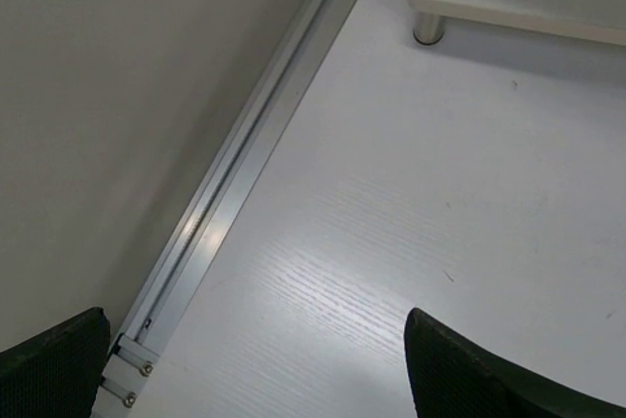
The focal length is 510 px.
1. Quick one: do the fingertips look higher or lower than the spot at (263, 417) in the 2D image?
Higher.
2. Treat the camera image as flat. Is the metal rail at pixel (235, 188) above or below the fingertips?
Above.
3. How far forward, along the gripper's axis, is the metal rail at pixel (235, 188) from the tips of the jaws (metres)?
0.249m.
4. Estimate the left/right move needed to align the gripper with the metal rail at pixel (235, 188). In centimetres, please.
Left: 3.0cm.
